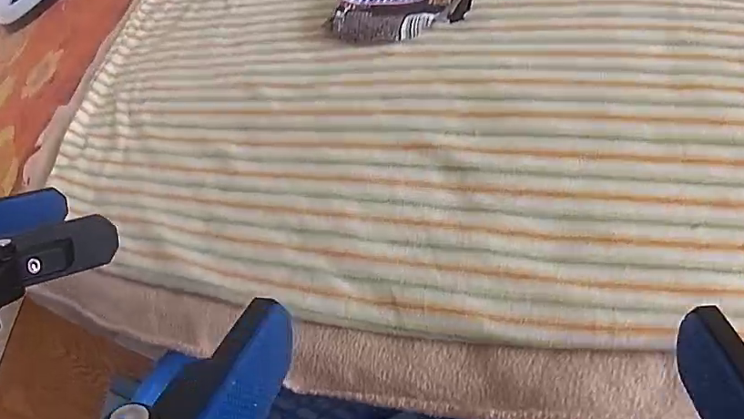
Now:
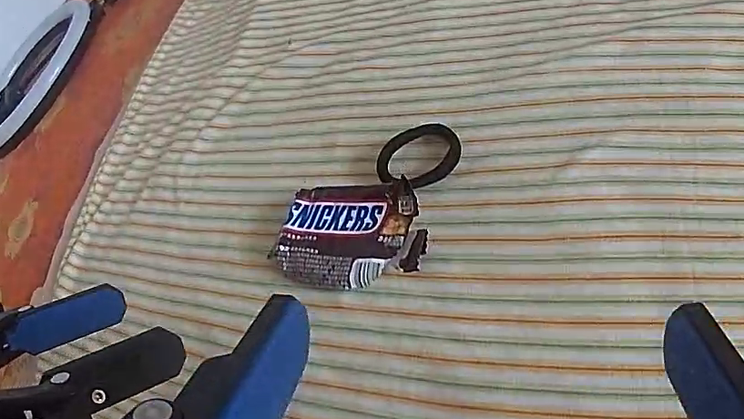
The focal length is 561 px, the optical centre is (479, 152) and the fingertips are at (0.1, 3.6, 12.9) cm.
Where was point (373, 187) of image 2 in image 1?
out of view
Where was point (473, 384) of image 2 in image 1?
[513, 97]
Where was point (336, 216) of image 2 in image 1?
out of view
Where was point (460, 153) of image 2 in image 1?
out of view
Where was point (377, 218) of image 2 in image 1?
out of view
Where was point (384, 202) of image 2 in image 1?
out of view
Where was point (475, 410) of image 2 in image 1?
[515, 116]
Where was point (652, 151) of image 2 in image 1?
out of view
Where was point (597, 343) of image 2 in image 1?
[620, 67]
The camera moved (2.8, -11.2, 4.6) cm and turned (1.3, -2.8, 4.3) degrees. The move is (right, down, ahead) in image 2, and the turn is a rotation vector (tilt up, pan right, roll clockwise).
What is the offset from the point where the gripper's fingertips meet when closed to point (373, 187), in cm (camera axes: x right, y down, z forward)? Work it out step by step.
Same point in image 1: out of view, so can't triangulate
Estimated depth ≈ 26.3 cm
Right of the camera = (x − centre x) × depth / focal length = (373 − 479) × 26.3 / 561 = -5.0 cm
Down from the camera = (y − centre y) × depth / focal length = (187 − 152) × 26.3 / 561 = 1.6 cm
From the fingertips = (right, down, depth) − fingertips = (-5.0, 1.6, 26.3) − (0.1, 3.6, 12.9) = (-5.1, -2.0, 13.4) cm
Between the fingers? no
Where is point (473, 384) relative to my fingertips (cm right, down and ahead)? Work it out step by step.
Same point in image 1: (513, 97)
Lens distortion: small
Corrected for the turn = (513, 97) rotated by (-1.3, 2.8, -4.3) degrees = (537, 106)
Shift in y = 106 − 384 = -278 px
Pixels from centre = 106 − 152 = -46 px
Depth = (focal length × move down − pixels from centre × move ahead) / shift = (561 × (-11.2) − (-46) × 4.6) / (-278) = (-6283.2 − (-211.6)) / (-278) = -6071.6 / (-278) = 21.8 cm
Right of the camera ≈ -0.2 cm
Down from the camera ≈ 9.6 cm
From the fingertips = (right, down, depth) − fingertips = (-0.2, 9.6, 21.8) − (0.1, 3.6, 12.9) = (-0.3, 6.0, 8.9) cm
Between the fingers? no
